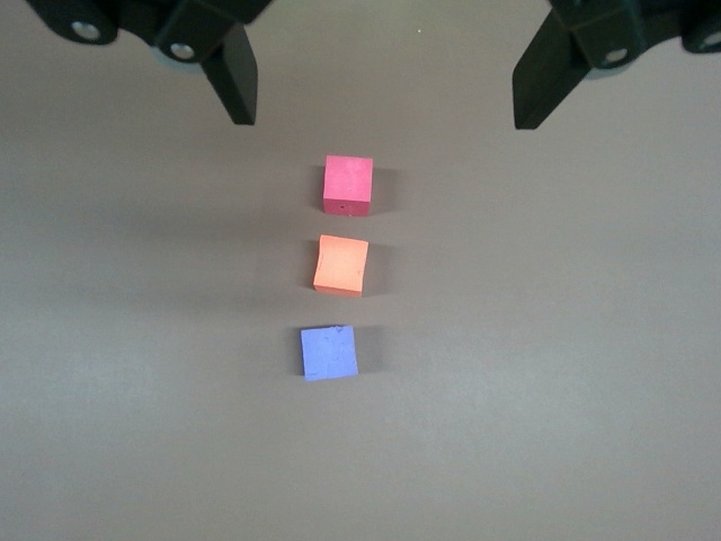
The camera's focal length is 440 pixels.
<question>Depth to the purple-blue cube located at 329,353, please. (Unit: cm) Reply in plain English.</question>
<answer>The range from the camera to the purple-blue cube located at 329,353 is 51.2 cm.</answer>
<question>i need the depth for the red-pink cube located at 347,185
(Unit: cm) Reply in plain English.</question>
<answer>Along the camera's viewing axis, the red-pink cube located at 347,185 is 55.4 cm out.</answer>
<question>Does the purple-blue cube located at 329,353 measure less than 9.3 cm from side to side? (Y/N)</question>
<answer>Y.</answer>
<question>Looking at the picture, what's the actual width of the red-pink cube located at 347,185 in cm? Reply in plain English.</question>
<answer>The red-pink cube located at 347,185 is approximately 6.1 cm in width.</answer>
